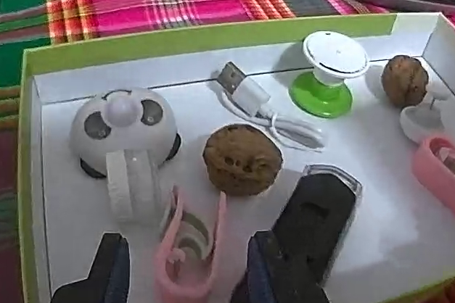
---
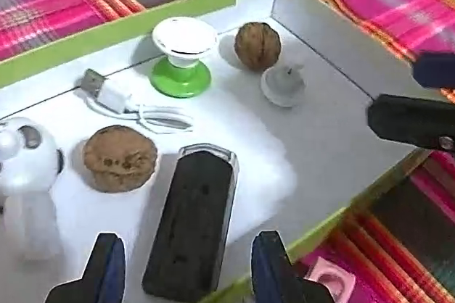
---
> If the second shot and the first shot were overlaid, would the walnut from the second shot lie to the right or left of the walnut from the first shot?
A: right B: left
B
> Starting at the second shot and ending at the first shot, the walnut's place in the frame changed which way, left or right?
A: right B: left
A
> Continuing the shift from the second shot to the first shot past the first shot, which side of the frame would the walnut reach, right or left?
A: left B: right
B
